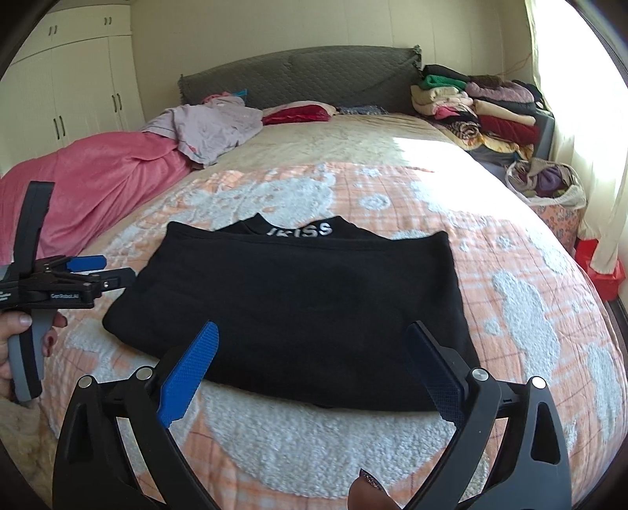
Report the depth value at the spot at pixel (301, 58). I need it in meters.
About 1.472 meters.
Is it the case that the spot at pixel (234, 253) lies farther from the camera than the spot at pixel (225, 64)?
No.
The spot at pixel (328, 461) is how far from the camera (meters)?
About 0.135 meters.
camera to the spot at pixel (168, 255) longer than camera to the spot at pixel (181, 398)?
Yes.
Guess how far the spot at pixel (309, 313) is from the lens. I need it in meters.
About 0.233 meters.
